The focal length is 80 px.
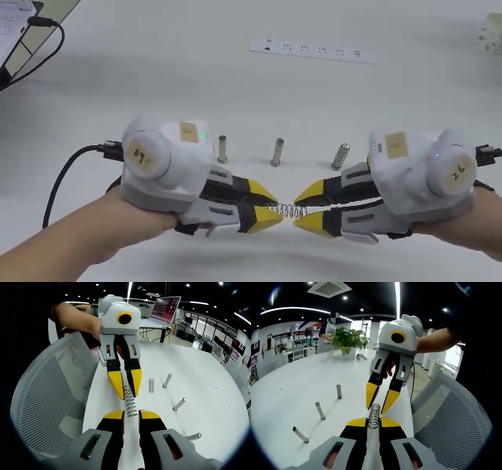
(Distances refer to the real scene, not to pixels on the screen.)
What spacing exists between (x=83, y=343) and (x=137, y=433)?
1.146 ft

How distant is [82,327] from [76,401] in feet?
0.739

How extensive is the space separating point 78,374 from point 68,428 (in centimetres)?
17.2

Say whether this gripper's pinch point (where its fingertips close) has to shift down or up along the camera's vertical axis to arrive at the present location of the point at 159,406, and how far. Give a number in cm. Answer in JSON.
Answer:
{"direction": "down", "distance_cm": 2.8}

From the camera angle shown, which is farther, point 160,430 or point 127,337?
point 127,337

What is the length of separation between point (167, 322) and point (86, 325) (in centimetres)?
46.5

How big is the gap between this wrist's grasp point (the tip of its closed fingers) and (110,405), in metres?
0.102

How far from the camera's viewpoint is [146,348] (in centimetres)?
48.8

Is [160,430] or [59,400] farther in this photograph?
[59,400]

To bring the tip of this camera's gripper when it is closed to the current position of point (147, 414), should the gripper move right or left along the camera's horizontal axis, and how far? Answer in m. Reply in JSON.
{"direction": "right", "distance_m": 0.019}

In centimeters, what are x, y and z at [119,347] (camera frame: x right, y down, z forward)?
(-2.3, -6.5, 18.9)

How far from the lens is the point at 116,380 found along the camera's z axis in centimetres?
13.3

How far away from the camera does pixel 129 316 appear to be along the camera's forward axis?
0.114m

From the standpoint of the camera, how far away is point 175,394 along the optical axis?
23.9 centimetres

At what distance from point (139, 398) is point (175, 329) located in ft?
17.524

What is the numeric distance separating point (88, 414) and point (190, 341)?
564.4 cm

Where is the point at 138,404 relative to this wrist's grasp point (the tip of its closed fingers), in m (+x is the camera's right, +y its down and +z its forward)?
(0.023, 0.019, 0.092)

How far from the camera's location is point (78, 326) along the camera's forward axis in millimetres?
195

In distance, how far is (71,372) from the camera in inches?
8.35

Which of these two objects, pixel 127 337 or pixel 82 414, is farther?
pixel 82 414

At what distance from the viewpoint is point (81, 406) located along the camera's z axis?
8.36 inches

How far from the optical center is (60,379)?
16.7cm

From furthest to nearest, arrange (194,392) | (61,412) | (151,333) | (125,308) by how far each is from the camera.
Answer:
(151,333) → (194,392) → (61,412) → (125,308)

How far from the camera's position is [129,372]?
0.147 m

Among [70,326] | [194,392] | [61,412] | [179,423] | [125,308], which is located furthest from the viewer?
[194,392]

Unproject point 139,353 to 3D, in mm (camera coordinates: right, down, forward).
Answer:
(22, -42, 160)

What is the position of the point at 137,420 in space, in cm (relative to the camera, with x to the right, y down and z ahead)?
(2.1, 11.4, 18.1)
